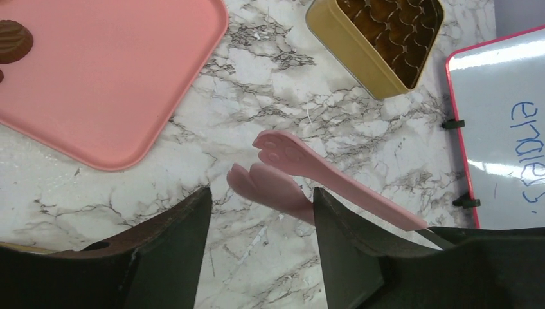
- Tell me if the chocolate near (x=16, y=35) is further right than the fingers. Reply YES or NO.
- NO.
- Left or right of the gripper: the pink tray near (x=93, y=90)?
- Left.
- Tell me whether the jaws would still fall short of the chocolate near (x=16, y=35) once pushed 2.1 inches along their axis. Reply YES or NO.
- YES.
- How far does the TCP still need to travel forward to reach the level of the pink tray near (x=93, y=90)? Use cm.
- Around 12.8 centimeters.
